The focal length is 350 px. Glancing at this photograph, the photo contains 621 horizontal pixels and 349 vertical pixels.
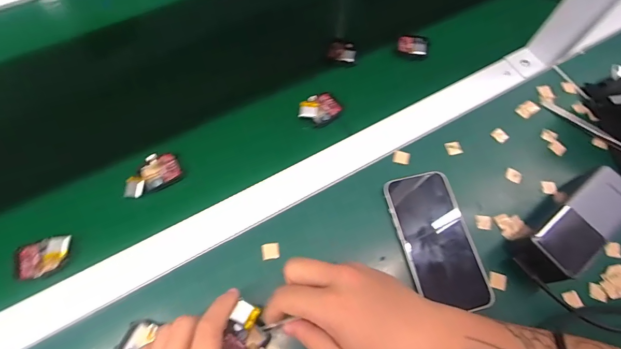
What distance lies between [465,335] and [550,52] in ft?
1.364

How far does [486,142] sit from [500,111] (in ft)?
0.167

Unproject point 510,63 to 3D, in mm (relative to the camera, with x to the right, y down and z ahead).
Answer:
(271, -150, 469)

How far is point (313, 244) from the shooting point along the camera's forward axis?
0.441 meters

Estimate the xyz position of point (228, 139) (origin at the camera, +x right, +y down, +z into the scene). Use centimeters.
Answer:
(-10.3, -4.5, 44.4)

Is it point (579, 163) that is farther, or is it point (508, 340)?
point (579, 163)

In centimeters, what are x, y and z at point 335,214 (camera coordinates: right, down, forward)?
(3.1, 4.9, 43.8)

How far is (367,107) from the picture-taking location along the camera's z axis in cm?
63.3

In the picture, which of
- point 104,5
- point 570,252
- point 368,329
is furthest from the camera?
point 104,5

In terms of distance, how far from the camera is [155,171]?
38.6 centimetres

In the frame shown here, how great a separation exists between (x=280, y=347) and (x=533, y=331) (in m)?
0.213

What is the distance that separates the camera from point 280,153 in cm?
44.5

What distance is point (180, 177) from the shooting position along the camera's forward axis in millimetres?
389

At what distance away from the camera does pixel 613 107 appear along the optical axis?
412mm

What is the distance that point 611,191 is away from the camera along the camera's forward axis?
0.351m

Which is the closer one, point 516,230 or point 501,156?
point 516,230

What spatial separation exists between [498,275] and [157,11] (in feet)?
2.241

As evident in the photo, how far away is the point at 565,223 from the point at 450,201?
0.342 ft

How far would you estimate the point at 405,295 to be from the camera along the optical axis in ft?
0.884

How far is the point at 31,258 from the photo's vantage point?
1.142 ft

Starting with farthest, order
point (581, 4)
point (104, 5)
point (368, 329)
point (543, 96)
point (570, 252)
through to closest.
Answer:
point (104, 5) → point (543, 96) → point (581, 4) → point (570, 252) → point (368, 329)

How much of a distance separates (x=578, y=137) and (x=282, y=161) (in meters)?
0.370

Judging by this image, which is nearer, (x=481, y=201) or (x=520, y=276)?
(x=520, y=276)
